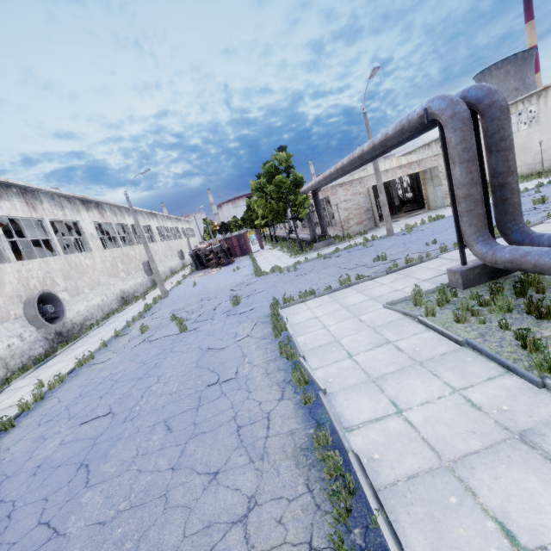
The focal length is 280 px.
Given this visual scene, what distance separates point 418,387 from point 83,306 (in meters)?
21.6

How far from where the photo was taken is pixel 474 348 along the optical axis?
5324 millimetres

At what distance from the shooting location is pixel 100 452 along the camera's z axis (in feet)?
18.7

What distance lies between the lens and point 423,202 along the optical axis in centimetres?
3050

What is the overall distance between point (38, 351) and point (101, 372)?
24.3 feet

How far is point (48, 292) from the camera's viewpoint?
1575cm

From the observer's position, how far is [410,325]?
696 cm

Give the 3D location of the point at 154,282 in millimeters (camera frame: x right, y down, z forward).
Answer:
(-15010, 908, 34188)

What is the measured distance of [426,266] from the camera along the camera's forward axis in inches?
436

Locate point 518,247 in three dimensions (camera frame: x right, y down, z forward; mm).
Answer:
(5593, -643, 6336)

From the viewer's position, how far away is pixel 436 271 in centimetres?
1008

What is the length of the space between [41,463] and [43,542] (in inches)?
97.8

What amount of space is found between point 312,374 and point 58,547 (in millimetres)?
4711

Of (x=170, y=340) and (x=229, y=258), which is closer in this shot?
(x=170, y=340)

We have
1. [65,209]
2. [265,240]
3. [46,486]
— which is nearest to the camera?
[46,486]

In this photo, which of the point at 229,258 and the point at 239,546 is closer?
the point at 239,546

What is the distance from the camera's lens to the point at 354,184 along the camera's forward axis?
25.8 meters

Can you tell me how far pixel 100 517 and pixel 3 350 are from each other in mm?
13151

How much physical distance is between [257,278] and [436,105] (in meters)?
14.2

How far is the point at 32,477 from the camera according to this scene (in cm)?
558

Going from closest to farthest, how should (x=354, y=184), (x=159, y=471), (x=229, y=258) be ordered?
(x=159, y=471) → (x=354, y=184) → (x=229, y=258)

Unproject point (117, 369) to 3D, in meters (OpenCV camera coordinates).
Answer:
(-5.78, 3.45, 10.09)

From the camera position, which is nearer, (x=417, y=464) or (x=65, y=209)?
(x=417, y=464)
